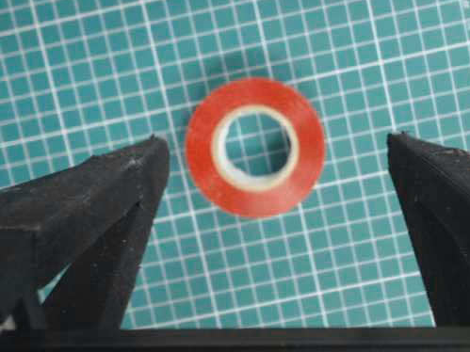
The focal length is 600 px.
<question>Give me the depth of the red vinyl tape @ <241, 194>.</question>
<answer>26.6cm.</answer>
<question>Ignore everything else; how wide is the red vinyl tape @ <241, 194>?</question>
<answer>6.1cm.</answer>
